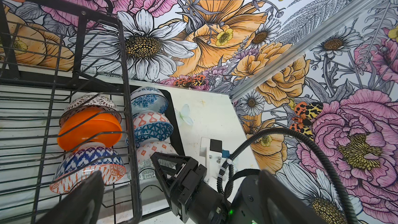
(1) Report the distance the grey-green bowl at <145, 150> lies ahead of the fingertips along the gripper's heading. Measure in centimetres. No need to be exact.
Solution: About 20 centimetres along the axis.
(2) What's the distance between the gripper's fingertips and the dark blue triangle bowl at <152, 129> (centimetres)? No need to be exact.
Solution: 28 centimetres.
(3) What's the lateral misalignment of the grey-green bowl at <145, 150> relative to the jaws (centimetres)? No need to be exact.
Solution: Just about 8 centimetres left.
